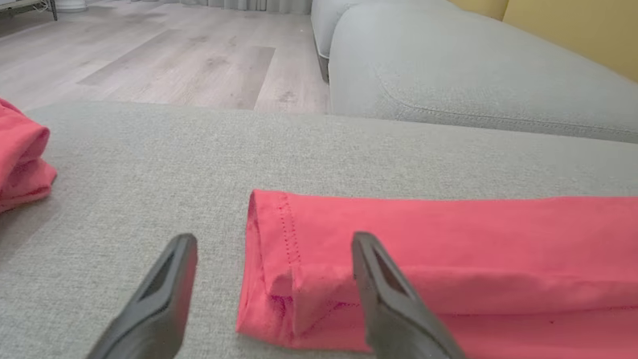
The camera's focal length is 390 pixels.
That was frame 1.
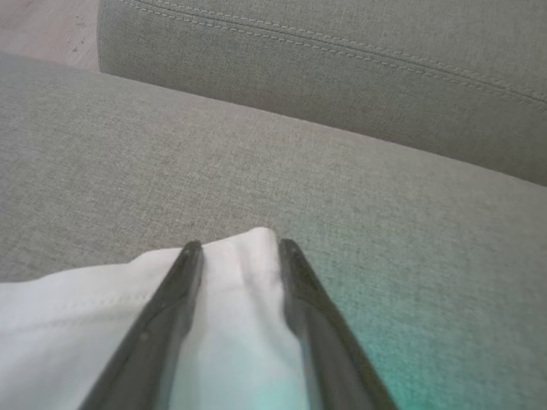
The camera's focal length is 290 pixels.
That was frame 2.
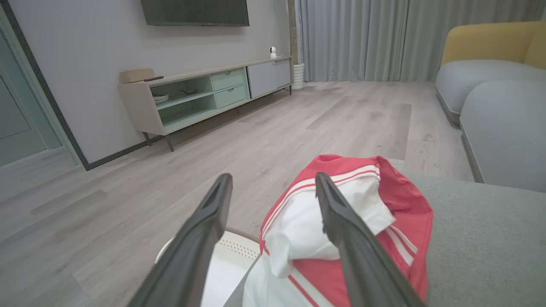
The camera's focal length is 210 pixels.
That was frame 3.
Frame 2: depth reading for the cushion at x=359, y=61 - 0.8ft
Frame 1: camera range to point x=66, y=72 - 5.2ft
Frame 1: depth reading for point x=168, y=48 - 6.8ft
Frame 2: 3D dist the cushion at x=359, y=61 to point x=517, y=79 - 0.4ft
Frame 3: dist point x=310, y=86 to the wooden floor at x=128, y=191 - 9.6ft
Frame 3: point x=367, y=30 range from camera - 9.8ft
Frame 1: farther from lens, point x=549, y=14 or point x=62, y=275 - point x=549, y=14
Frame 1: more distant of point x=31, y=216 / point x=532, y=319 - point x=31, y=216
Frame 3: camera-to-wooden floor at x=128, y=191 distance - 3.8ft
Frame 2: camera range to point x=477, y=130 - 0.8ft
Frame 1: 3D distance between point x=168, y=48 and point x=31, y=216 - 6.8ft
